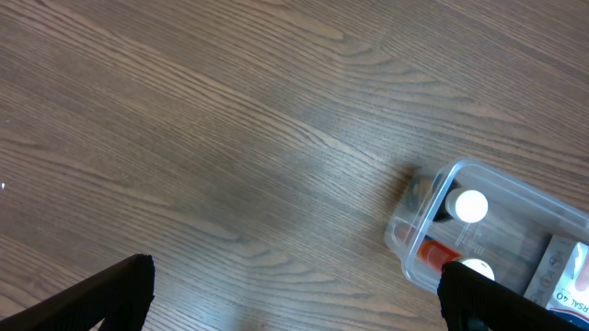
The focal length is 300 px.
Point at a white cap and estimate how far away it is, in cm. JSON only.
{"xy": [467, 203], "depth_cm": 26.3}
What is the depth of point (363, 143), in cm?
37.4
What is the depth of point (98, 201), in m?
0.361
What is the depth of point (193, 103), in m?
0.363
